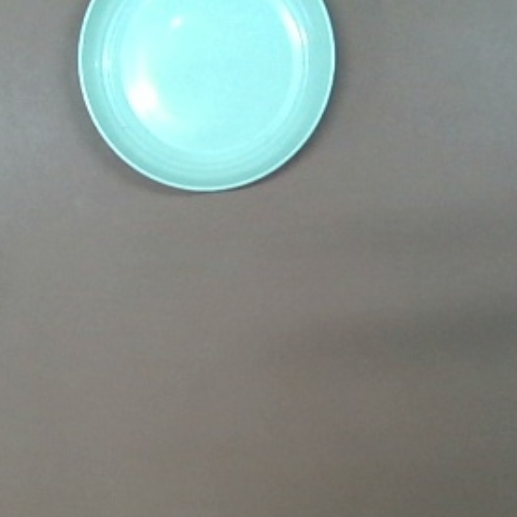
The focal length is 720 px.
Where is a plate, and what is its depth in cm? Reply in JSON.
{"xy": [207, 32], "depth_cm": 57.1}
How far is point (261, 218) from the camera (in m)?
0.602
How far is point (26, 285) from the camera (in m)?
0.617
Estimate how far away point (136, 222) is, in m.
0.605
